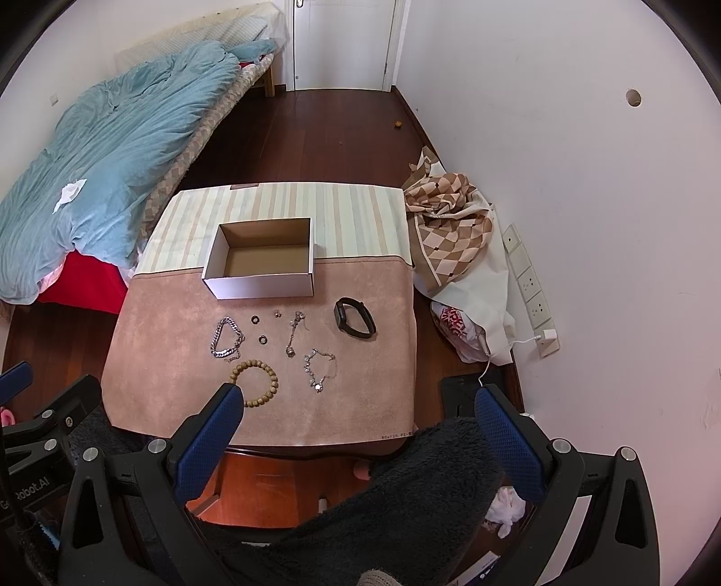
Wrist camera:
From the viewpoint of this photo, the spot at [230, 107] is 94.3 centimeters away.
Of the spot at [343, 421] and the spot at [317, 240], the shallower in depth is the spot at [343, 421].
The spot at [275, 244] is at a depth of 50.6 centimeters.
Depth-wise, of the spot at [398, 88] and the spot at [495, 423], the nearer is the spot at [495, 423].
